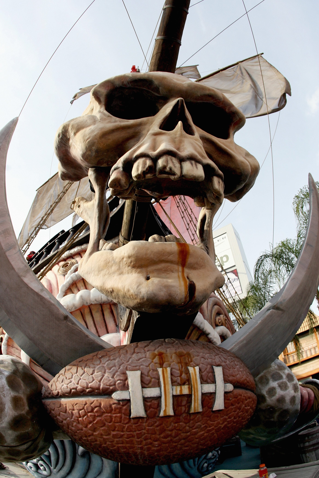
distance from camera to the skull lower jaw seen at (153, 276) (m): 4.72
